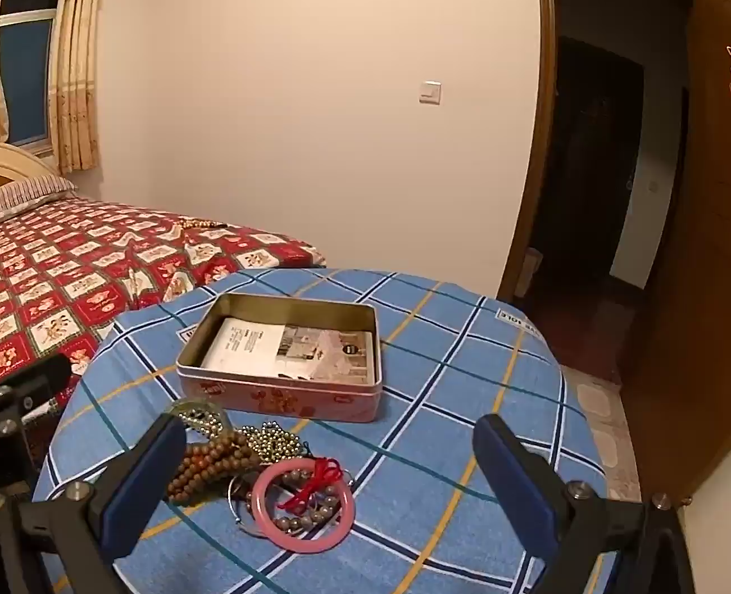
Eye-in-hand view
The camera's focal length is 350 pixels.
Does the camera see pixel (602,160) from a shorter distance than pixel (304,128)?
a) Yes
b) No
Answer: b)
Distance, pixel (201,182) to pixel (92,229)?
a) 1.22 metres
b) 2.37 metres
Answer: a)
What distance is pixel (201,182) from the camera at?
a) 1.85 metres
b) 2.69 metres
Answer: a)
Would you say pixel (588,280) sits under 1 metre away from the camera?
a) No
b) Yes
Answer: a)
